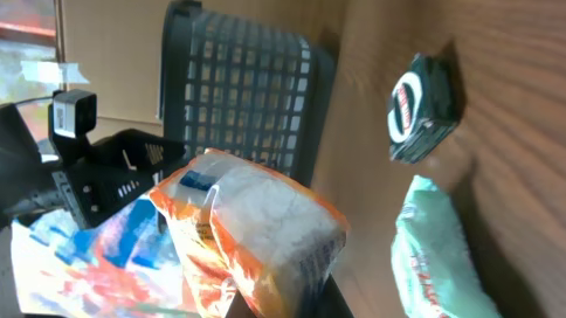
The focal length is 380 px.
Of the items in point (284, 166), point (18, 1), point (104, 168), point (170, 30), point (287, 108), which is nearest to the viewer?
point (104, 168)

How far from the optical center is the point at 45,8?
0.888 m

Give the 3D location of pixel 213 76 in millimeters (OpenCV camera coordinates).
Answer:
(-111, -132, 609)

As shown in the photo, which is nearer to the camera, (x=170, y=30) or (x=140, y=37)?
(x=170, y=30)

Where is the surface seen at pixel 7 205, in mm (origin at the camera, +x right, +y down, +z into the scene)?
(-311, 52, 419)

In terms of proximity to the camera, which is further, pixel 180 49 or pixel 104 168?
pixel 180 49

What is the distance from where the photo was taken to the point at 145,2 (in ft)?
2.930

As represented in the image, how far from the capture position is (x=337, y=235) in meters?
0.084

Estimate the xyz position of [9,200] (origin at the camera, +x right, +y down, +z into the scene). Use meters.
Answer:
(-0.307, 0.047, 0.417)

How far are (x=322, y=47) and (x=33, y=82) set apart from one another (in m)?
0.736

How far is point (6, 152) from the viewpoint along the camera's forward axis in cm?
40.1

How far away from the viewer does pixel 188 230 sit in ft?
0.306

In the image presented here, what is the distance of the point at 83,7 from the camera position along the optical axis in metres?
0.890

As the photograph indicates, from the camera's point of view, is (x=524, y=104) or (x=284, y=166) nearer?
(x=524, y=104)

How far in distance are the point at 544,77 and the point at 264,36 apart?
0.493 metres

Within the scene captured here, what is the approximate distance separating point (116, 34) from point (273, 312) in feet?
3.273

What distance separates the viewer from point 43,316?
569 mm

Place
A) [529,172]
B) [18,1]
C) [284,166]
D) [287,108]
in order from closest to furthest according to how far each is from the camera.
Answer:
[529,172]
[287,108]
[284,166]
[18,1]

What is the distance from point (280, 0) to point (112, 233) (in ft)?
2.703

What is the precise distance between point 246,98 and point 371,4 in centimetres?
24.5

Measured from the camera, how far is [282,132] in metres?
0.671

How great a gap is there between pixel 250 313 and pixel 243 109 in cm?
58.4

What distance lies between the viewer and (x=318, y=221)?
83 mm
